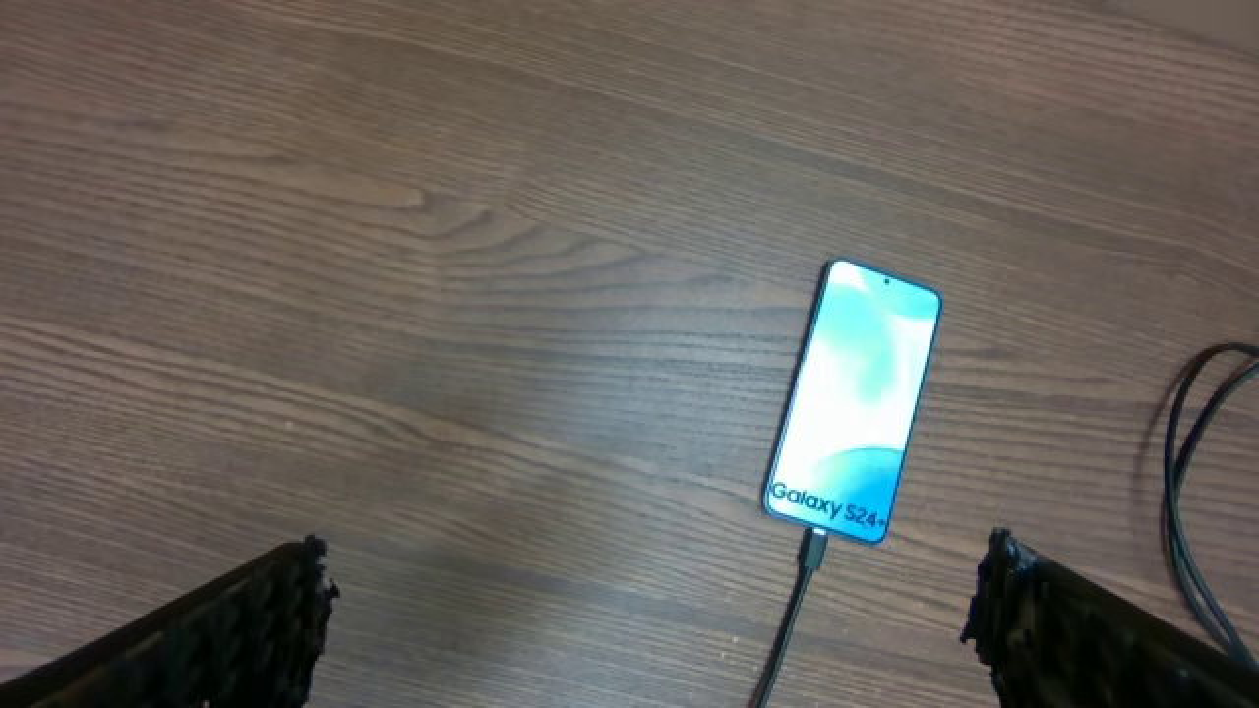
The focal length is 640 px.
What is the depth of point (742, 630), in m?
0.359
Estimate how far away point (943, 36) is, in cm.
42.2
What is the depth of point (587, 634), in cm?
35.0
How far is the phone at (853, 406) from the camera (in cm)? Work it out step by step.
Actual span ≈ 15.7 cm
Endpoints: (822, 528), (887, 273)
Span in pixels = √((887 - 822)² + (528 - 273)²) = 263 px
Distance from the camera = focal length × actual span / span in pixels = 640 × 15.7 / 263 = 38.2 cm
